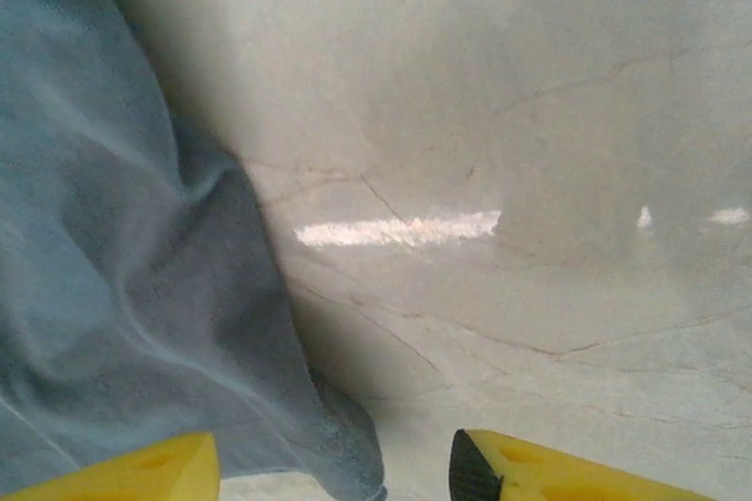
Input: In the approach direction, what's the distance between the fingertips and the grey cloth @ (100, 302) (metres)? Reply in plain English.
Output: The fingertips would draw even with the grey cloth after a forward move of 0.062 metres.
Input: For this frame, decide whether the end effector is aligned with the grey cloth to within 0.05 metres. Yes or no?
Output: no
